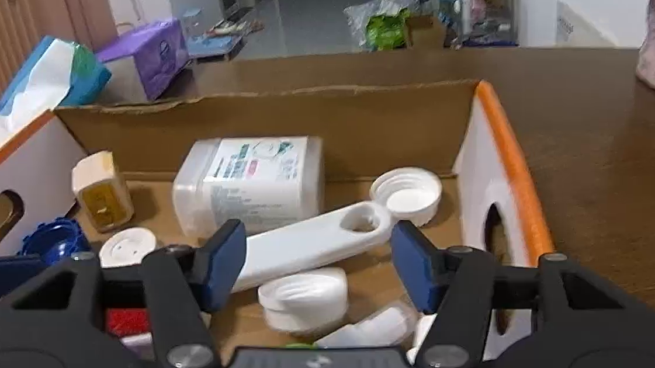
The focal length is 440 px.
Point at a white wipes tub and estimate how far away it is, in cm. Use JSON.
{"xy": [252, 181], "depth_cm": 23.3}
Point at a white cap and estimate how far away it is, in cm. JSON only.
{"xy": [304, 295], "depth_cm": 18.6}
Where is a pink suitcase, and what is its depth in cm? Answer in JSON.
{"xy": [9, 3], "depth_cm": 39.8}
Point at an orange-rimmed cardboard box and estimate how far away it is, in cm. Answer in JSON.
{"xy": [505, 137], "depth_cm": 18.9}
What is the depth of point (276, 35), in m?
3.31
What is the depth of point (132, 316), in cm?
17.2
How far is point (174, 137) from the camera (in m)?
0.30
